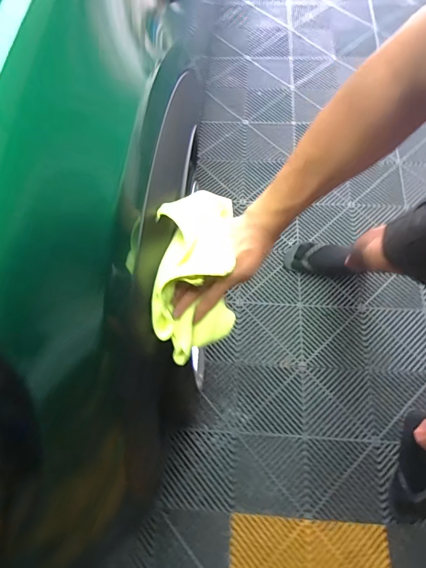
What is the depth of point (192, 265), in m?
0.444
